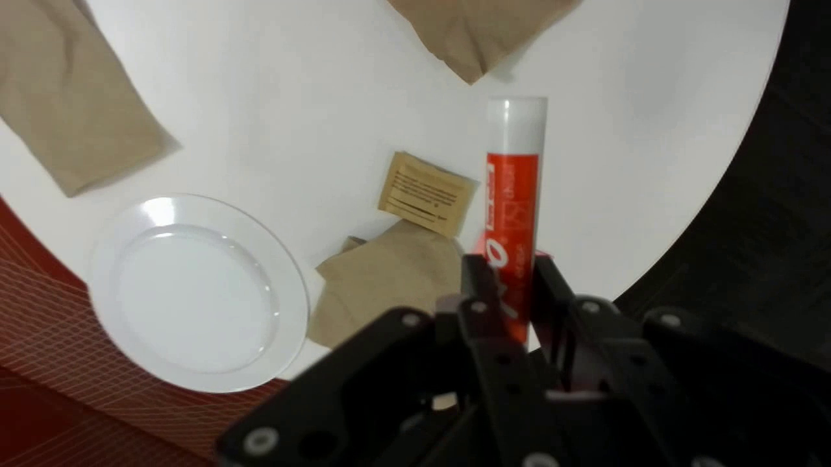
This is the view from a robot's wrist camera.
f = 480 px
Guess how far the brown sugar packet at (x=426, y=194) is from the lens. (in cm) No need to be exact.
Around 36 cm

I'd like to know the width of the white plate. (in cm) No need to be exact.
Around 19 cm

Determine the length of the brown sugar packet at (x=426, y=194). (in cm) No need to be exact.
Around 6 cm

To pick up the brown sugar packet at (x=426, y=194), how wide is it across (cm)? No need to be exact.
Around 5 cm

